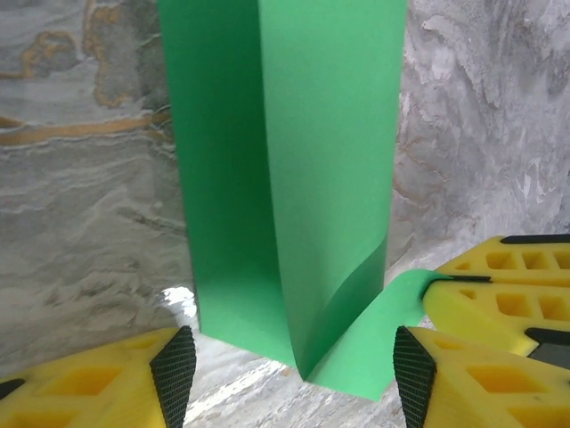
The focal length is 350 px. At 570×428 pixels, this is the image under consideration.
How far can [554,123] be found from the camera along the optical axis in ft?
1.179

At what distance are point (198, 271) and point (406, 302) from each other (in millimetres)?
92

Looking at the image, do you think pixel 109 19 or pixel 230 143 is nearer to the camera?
pixel 109 19

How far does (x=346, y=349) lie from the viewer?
0.495 ft

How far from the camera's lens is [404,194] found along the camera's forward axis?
0.166m

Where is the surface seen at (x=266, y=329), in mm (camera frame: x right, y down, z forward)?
(-7, 38, 115)

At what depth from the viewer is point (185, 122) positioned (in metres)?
0.081

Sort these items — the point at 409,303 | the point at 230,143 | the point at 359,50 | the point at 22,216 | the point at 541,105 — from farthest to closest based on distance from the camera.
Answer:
the point at 541,105 > the point at 409,303 > the point at 359,50 > the point at 230,143 > the point at 22,216

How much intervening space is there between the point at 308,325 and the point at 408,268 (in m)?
0.082

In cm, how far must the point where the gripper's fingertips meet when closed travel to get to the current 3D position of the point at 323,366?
6.1

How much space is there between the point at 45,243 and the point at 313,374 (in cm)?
11.2

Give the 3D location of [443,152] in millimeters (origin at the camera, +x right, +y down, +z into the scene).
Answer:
(83, -33, 187)

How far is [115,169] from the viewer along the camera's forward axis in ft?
0.243

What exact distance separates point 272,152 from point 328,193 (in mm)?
30

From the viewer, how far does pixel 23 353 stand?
2.73 inches

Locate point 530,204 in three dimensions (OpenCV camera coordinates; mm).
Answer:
(254, -10, 365)

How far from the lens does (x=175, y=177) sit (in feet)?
0.276

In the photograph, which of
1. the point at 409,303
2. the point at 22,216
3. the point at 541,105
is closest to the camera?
the point at 22,216

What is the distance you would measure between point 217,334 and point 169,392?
0.028m

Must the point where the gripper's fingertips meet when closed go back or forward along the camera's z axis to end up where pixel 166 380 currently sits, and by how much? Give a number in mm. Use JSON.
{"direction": "back", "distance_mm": 18}

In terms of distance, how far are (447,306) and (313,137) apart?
0.271ft

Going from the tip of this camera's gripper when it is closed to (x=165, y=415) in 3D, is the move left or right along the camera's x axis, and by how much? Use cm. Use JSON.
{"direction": "left", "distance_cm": 2.8}

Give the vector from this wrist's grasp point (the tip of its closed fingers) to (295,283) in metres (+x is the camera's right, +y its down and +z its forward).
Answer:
(0.001, -0.012, 0.023)

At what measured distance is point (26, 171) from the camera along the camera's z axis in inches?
2.49

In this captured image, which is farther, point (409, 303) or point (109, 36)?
point (409, 303)

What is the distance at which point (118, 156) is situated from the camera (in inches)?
2.90
